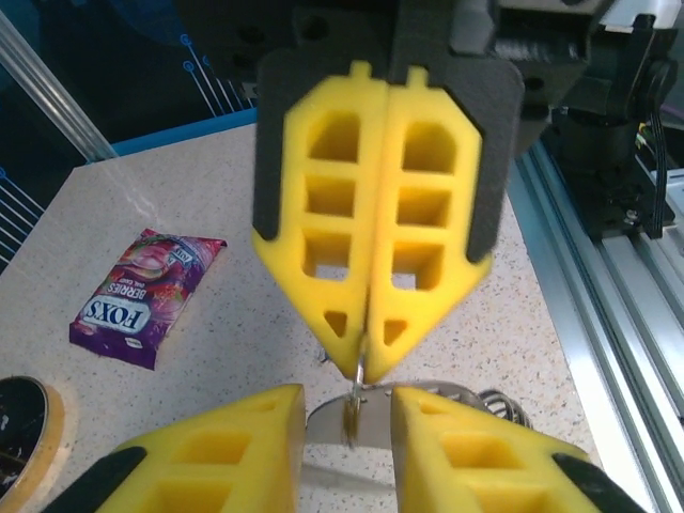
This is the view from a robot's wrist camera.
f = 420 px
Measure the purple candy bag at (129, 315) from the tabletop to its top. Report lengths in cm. 3.5 centimetres.
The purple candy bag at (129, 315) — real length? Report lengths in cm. 15.1 centimetres.
